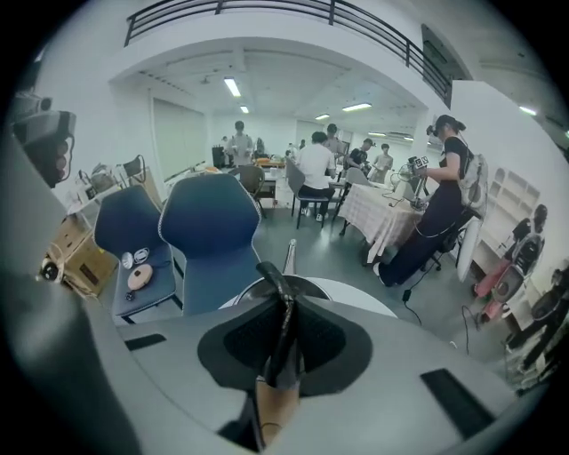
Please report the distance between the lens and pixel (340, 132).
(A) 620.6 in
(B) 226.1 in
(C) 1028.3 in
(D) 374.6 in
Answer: (B)
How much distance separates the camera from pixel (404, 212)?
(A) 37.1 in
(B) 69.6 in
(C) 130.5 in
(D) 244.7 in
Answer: (A)
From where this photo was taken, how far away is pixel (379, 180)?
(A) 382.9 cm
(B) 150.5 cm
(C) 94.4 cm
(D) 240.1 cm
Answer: (A)
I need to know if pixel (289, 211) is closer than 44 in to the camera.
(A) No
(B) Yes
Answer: (A)
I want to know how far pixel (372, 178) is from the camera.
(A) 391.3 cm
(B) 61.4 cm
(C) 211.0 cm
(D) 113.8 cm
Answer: (A)
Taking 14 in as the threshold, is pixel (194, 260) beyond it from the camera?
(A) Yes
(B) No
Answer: (A)
